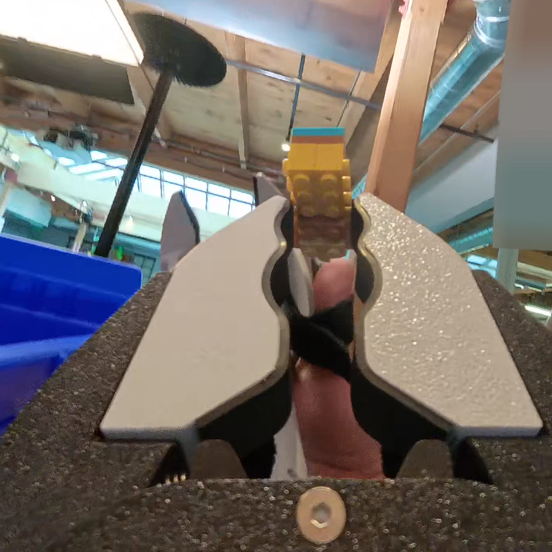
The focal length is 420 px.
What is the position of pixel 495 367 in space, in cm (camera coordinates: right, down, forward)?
(3.8, 1.5, 7.0)

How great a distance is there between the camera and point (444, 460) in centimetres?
5.9

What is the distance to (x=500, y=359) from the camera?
2.80 inches

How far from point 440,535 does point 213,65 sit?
69.56 inches

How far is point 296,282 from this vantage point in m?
0.193

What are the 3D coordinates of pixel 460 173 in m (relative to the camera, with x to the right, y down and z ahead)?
(1.897, -1.059, 3.937)

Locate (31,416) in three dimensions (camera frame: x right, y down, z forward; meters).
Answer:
(-0.037, 0.021, 0.073)

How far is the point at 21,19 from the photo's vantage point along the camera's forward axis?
2.125ft

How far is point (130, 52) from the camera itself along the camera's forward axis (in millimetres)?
665

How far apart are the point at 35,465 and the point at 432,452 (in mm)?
56

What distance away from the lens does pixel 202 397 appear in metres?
0.072

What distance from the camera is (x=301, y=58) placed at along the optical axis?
3.682 metres

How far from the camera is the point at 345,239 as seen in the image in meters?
0.134

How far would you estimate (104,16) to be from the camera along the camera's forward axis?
59.3 centimetres
